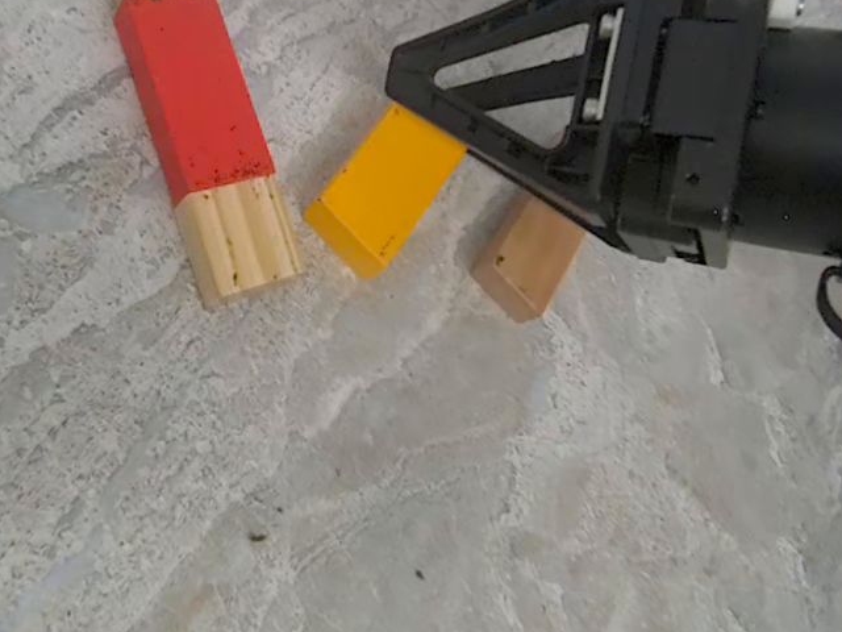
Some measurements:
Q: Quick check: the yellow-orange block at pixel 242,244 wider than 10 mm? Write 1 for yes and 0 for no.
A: 1
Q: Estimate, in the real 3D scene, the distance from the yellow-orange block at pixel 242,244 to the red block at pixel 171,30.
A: 63 mm or so.
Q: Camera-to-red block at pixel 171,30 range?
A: Maybe 260 mm.
